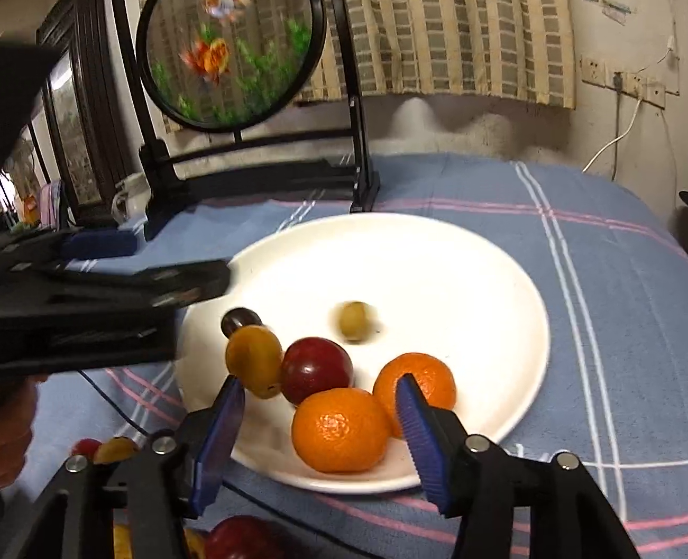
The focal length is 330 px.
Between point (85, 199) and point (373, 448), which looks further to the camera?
point (85, 199)

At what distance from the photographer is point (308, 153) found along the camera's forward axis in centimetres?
107.3

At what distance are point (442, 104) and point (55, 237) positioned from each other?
3.304 feet

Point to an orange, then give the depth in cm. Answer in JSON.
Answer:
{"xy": [340, 430], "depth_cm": 12.6}

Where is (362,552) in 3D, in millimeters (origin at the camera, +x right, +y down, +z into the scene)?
(11, 127, 113)

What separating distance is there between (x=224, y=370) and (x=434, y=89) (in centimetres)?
88.1

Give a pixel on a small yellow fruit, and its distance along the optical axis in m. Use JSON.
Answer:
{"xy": [355, 320], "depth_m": 0.212}

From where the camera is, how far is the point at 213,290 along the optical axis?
0.132m

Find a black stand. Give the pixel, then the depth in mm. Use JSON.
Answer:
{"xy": [232, 44], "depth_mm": 324}

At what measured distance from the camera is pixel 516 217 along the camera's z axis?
32.2cm

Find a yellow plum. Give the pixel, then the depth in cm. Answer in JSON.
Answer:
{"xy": [254, 359], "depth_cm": 18.0}

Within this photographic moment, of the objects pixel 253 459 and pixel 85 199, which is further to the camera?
pixel 85 199

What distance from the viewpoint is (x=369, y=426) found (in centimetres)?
12.8

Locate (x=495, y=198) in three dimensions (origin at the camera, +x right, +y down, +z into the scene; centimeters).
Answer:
(18.8, -10.2, 36.5)

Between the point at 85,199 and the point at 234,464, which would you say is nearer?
the point at 234,464

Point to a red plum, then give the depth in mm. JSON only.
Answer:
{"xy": [317, 369], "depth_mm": 163}

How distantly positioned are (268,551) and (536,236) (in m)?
0.335

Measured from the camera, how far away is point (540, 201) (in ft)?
1.117

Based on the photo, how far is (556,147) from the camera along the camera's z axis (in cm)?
79.0

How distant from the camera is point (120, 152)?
121.6cm

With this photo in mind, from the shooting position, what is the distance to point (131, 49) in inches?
13.21

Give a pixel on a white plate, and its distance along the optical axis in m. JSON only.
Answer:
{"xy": [433, 260], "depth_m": 0.274}

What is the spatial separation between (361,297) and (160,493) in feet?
0.725
